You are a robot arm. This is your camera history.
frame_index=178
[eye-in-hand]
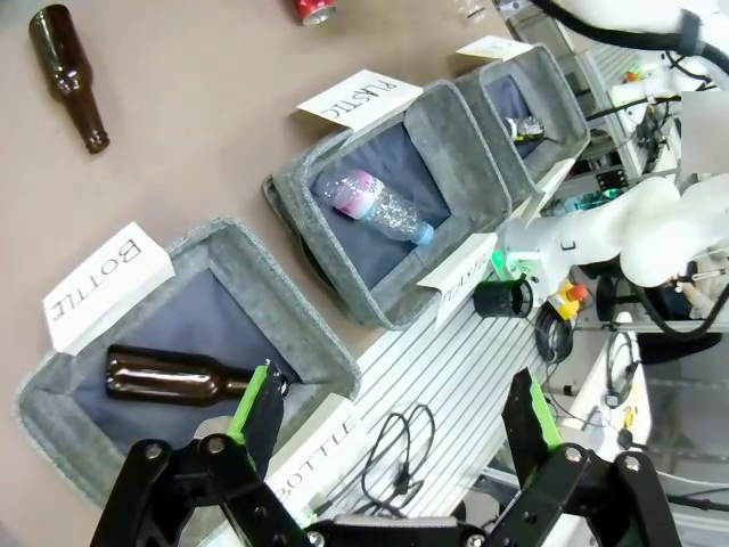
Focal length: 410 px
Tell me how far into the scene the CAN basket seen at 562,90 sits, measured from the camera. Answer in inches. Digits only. 28.7
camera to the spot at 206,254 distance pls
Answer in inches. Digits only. 17.3
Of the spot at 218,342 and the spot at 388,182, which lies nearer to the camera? spot at 218,342
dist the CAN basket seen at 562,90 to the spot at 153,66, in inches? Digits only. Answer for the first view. 29.9
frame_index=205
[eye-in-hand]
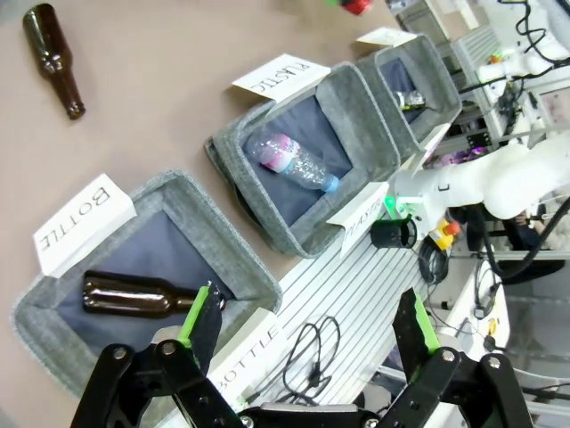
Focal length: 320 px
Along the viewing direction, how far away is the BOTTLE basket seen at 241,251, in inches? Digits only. 15.8
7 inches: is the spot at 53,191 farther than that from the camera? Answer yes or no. Yes
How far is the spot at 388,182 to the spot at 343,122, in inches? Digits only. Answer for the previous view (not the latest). 6.6
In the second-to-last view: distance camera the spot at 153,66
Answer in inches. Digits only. 16.2
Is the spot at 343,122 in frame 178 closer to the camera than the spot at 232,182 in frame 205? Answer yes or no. Yes
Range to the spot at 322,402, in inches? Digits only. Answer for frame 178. 17.4
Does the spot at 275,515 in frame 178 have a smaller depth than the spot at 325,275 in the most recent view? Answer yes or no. Yes
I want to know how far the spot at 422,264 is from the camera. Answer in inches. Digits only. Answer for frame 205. 38.8
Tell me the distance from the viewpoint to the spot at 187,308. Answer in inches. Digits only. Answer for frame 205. 17.0
